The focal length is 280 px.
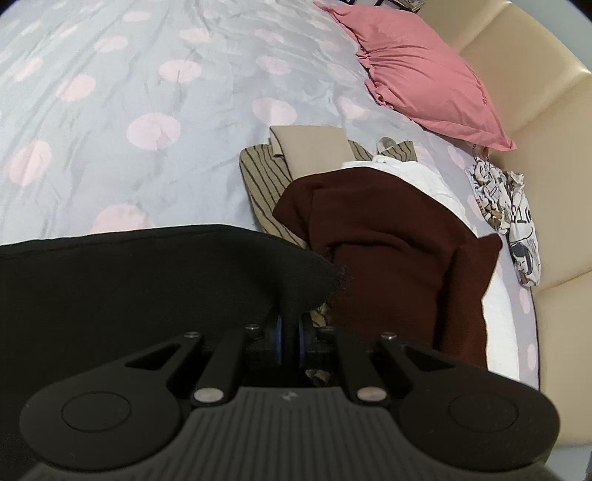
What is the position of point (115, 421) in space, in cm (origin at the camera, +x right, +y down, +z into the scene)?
(-3.8, 3.6, 4.1)

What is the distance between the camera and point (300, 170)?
31.9cm

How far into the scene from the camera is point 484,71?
2.187 feet

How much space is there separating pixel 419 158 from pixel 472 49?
74.9 centimetres

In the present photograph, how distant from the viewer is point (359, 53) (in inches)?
24.39

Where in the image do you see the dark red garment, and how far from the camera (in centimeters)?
(388, 251), 23.0 centimeters

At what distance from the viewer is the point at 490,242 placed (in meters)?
0.24

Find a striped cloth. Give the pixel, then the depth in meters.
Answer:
[262,185], 0.316 meters

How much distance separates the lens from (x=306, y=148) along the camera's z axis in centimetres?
33.6

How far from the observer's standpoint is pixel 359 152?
15.33 inches

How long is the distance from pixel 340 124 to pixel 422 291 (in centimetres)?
34.7

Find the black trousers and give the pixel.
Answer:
[148, 281]

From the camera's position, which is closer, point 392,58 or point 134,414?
point 134,414

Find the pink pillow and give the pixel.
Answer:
(418, 77)

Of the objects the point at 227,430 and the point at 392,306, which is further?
the point at 392,306

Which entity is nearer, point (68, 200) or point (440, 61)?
point (68, 200)

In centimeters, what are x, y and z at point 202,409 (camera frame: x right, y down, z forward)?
(-2.0, 3.4, 5.0)

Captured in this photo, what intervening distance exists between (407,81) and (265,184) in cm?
47.9

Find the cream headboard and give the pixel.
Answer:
[547,122]

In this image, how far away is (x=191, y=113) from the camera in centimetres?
33.8

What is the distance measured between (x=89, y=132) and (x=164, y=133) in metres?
0.11

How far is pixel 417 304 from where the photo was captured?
0.655ft
